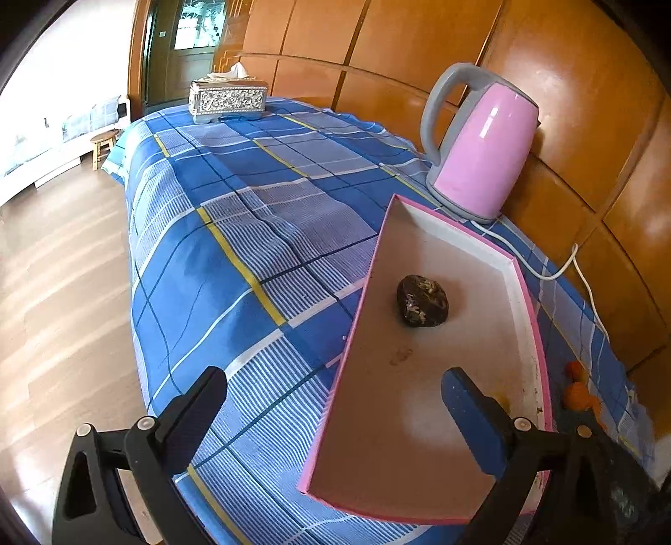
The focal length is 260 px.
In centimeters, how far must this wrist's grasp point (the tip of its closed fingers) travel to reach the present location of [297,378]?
4.1

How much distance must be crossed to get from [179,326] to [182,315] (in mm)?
11

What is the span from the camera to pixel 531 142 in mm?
267

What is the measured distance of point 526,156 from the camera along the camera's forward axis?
28.5cm

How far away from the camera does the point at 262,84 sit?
0.421m

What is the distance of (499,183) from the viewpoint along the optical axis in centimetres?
32.0

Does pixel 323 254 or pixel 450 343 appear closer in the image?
pixel 450 343

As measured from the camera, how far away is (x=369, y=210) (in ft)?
0.997

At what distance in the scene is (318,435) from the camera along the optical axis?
0.110 m

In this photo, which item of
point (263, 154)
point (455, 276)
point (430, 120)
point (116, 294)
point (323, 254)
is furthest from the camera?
point (116, 294)

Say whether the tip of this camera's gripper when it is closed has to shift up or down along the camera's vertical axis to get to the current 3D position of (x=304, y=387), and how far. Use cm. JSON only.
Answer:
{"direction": "down", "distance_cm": 2.6}

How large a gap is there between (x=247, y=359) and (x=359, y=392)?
77 millimetres

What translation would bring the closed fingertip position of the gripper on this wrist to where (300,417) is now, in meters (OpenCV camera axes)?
(-0.020, 0.043, 0.016)

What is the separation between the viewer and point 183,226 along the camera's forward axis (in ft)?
0.726

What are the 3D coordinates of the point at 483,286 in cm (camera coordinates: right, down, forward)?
(17.4, -0.6, 26.3)

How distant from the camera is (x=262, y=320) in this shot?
0.580 ft

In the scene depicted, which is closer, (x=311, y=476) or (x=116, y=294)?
(x=311, y=476)

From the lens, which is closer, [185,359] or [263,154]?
[185,359]

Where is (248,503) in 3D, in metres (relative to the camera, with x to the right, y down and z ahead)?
(-0.057, 0.141, 0.122)

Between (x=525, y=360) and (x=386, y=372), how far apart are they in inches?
6.31

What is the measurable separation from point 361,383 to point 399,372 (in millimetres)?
31

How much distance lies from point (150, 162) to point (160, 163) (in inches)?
1.32

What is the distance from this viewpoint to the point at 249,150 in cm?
35.5

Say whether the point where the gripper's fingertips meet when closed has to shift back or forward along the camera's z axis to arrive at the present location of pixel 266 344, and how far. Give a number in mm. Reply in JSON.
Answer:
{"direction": "forward", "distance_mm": 38}

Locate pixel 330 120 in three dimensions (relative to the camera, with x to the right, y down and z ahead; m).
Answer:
(-0.007, -0.447, 0.567)

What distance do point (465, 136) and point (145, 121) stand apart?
2.350 ft

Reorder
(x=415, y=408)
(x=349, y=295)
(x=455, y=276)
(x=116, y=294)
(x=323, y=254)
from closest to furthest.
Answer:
(x=415, y=408) < (x=349, y=295) < (x=323, y=254) < (x=455, y=276) < (x=116, y=294)
